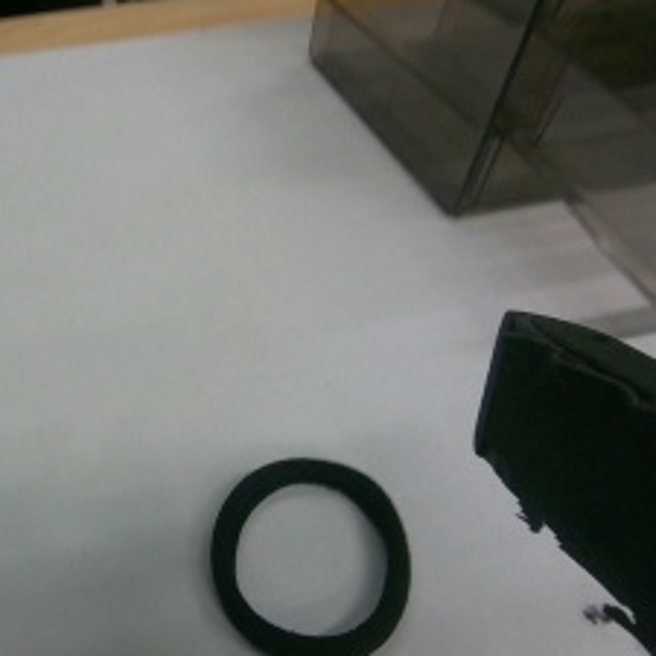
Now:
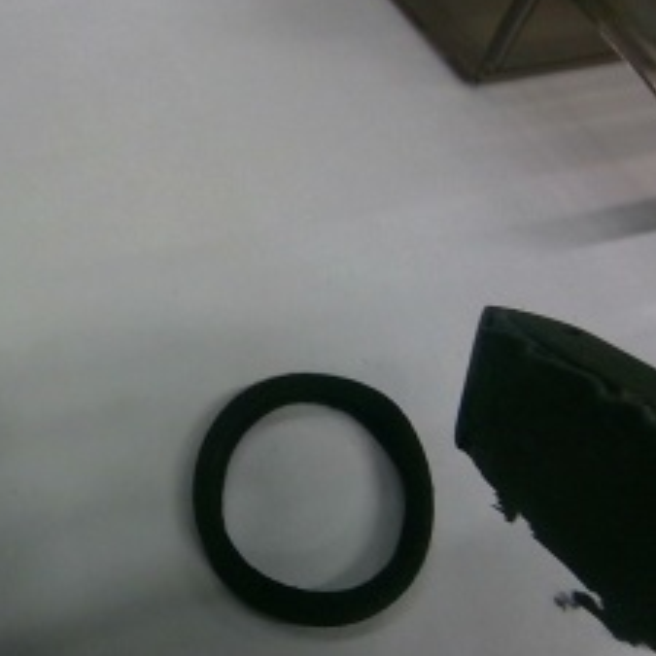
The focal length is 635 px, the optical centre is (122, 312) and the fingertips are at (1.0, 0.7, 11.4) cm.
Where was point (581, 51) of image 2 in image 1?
[541, 189]
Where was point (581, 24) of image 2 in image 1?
[531, 171]
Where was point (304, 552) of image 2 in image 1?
[304, 605]
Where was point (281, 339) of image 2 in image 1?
[284, 431]
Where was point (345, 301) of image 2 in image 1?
[342, 400]
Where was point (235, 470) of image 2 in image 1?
[245, 538]
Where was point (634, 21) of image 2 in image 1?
[565, 170]
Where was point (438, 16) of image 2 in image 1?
[422, 158]
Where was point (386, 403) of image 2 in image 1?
[374, 487]
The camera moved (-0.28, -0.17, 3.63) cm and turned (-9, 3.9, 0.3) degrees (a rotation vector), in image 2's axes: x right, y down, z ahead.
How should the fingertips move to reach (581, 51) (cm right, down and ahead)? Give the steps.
Same point in image 1: (541, 189)
Lens distortion: small
Corrected for the turn = (541, 189) rotated by (9, -3.9, -0.3) degrees = (497, 87)
Shift in x = 497 - 581 = -84 px
Pixels from centre = 497 - 122 = 375 px
Depth = (focal length * move right - pixels from centre * move ahead) / shift = (635 * (-0.28) - 375 * 3.63) / (-84) = (-177.8 - 1361.25) / (-84) = -1539.05 / (-84) = 18.3 cm
Right of the camera ~ 13.4 cm
Down from the camera ~ -7.6 cm
Offset = (right, down, depth) - fingertips = (13.4, -7.6, 18.3) - (1.0, 0.7, 11.4) = (12.4, -8.3, 6.9) cm
Would closing now pinch that exact spot? no
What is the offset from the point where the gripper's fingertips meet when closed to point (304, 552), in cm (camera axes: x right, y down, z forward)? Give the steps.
Same point in image 1: (304, 605)
Lens distortion: small
Corrected for the turn = (304, 605) rotated by (9, -3.9, -0.3) degrees = (250, 487)
Shift in y = 487 - 552 = -65 px
Pixels from centre = 487 - 312 = 175 px
Depth = (focal length * move down - pixels from centre * move ahead) / shift = (635 * (-0.17) - 175 * 3.63) / (-65) = (-107.95 - 635.25) / (-65) = -743.2 / (-65) = 11.4 cm
Right of the camera = (x - centre x) * depth / focal length = (304 - 122) * 11.4 / 635 = 3.3 cm
Down from the camera = (y - centre y) * depth / focal length = (552 - 312) * 11.4 / 635 = 4.3 cm
Offset = (right, down, depth) - fingertips = (3.3, 4.3, 11.4) - (1.0, 0.7, 11.4) = (2.3, 3.6, 0.0) cm
Would closing now pinch that exact spot? no
